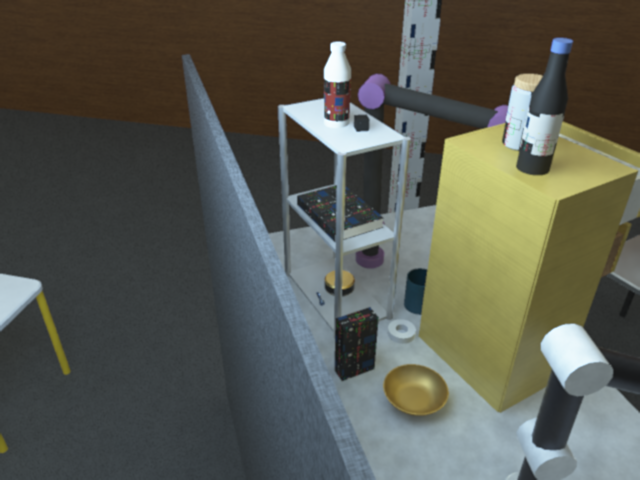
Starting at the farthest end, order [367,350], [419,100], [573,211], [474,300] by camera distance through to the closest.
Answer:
[419,100] > [367,350] > [474,300] > [573,211]

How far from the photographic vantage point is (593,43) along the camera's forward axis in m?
3.425

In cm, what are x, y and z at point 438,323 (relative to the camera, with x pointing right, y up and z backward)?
(28.5, -20.1, -136.2)

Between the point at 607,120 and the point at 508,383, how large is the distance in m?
3.041

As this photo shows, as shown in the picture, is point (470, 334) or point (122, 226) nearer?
point (470, 334)

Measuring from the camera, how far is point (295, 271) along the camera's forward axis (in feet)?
5.478

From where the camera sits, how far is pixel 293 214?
132.39 inches

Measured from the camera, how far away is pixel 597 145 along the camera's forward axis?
119.1 cm

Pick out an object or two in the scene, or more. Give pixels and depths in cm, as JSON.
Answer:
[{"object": "bowl", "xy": [415, 389], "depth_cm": 130.8}, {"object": "book", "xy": [325, 212], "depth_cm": 140.4}]

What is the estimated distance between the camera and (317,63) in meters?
3.900

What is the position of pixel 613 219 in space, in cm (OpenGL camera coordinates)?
(56.3, 3.9, -108.5)

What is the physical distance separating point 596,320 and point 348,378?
1745mm

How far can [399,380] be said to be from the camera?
51.91 inches

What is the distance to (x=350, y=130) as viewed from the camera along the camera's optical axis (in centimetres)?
126.2

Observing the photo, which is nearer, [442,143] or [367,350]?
[367,350]

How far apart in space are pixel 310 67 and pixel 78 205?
178.3 cm

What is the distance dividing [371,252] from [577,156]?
711 mm

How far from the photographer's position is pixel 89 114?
4582 millimetres
